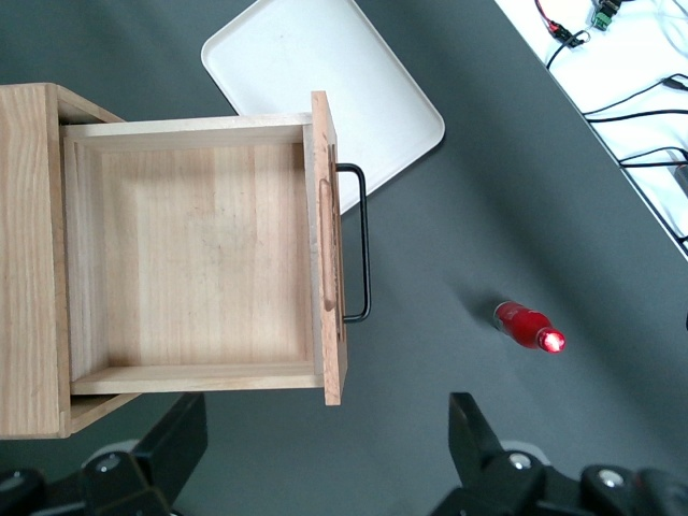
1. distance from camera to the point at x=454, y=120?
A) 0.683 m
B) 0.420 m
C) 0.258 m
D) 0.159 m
A)
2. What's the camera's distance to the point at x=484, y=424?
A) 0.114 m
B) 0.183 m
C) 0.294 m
A)
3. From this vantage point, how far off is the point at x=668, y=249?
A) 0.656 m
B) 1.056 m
A)
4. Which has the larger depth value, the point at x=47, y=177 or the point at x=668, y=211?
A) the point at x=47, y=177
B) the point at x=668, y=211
B)
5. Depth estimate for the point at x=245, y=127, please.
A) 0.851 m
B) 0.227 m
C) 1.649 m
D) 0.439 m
D)
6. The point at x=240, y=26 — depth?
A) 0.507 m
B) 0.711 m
B)
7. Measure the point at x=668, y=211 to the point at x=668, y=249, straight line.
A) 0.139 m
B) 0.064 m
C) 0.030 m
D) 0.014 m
B)
